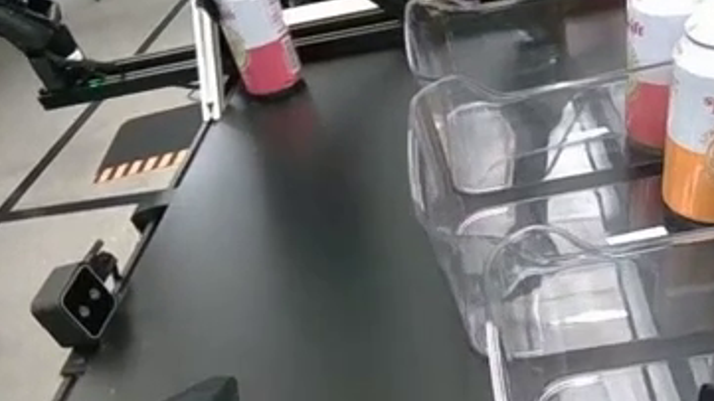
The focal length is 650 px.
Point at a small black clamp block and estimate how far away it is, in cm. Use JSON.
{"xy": [76, 299], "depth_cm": 45.1}
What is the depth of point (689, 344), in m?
0.358
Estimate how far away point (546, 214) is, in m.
0.464
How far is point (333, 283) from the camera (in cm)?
46.6
